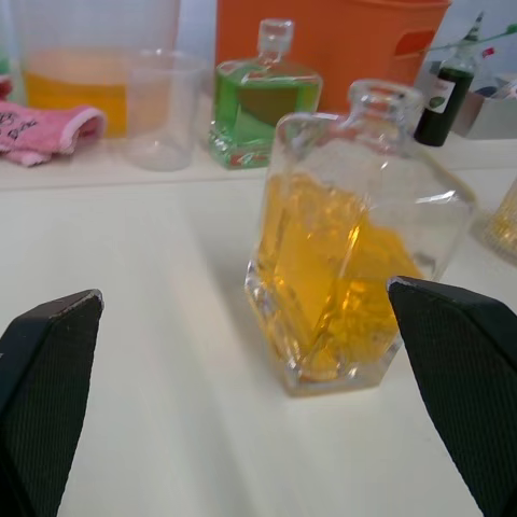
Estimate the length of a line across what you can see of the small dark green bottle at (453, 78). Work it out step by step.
Physical size ≈ 3.8 cm
Endpoints: (438, 72), (470, 85)
Size in pixels = sqrt((470 - 438)^2 + (85 - 72)^2) = 35 px
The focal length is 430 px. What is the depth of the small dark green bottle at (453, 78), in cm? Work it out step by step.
Distance = focal length * physical size / size in pixels = 430 * 3.8 / 35 = 46.7 cm
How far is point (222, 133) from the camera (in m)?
0.387
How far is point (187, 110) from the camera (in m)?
0.360
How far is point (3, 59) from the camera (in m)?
0.391
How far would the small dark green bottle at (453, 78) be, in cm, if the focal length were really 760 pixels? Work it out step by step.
Distance = focal length * physical size / size in pixels = 760 * 3.8 / 35 = 82.5 cm
